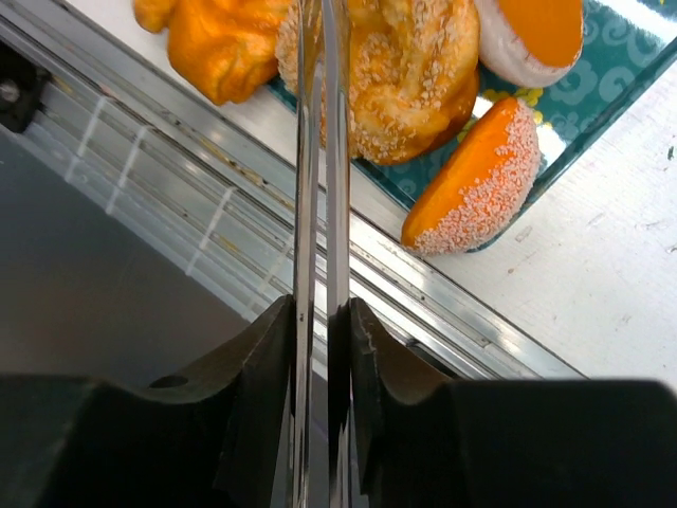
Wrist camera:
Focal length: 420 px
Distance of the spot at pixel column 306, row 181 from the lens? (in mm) 146 mm
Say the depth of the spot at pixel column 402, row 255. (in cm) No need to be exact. 33 cm
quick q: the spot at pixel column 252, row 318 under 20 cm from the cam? no
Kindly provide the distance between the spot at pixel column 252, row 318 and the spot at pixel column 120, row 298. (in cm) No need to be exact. 14 cm
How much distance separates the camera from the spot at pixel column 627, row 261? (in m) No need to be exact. 0.29 m
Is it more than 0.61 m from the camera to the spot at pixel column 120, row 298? no
